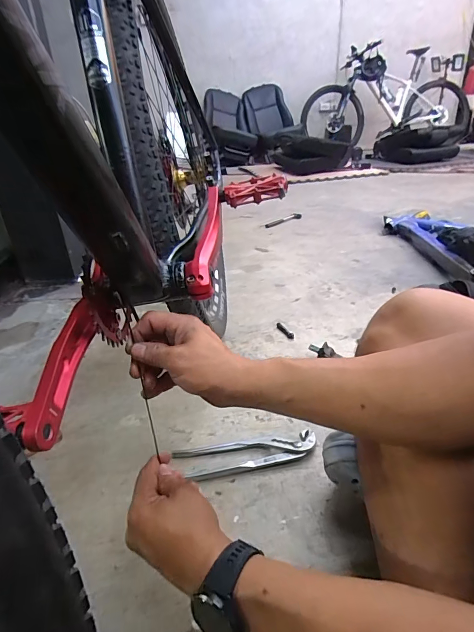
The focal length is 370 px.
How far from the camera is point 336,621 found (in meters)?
0.25

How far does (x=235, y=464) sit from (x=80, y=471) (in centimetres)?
24.3

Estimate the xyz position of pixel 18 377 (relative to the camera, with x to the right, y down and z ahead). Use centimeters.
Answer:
(-47.5, 13.3, 80.5)

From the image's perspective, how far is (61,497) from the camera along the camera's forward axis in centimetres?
54.4

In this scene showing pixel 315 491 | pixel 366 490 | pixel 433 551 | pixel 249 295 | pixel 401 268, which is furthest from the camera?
pixel 401 268

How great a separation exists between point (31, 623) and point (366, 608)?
213 millimetres

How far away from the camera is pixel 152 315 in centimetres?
39.7

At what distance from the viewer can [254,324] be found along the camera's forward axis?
946 mm

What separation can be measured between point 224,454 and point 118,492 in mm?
165

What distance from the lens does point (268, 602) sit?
280mm

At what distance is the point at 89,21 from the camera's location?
0.37m

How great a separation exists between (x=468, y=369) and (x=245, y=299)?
78.1 centimetres

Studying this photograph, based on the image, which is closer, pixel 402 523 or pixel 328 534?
pixel 402 523

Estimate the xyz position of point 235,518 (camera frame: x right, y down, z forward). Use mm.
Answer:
(-3, 270, 494)

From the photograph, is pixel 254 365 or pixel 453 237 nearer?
pixel 254 365

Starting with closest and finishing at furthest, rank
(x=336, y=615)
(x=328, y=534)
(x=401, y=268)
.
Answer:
(x=336, y=615) → (x=328, y=534) → (x=401, y=268)

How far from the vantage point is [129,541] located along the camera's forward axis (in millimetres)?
358

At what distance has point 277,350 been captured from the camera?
84.8cm

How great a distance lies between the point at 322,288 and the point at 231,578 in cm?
92.7

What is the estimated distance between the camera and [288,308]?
3.332 feet

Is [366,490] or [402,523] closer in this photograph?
[402,523]

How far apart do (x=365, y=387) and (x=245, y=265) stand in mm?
1019

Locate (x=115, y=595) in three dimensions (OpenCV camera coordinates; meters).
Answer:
(-0.139, 0.320, 0.424)
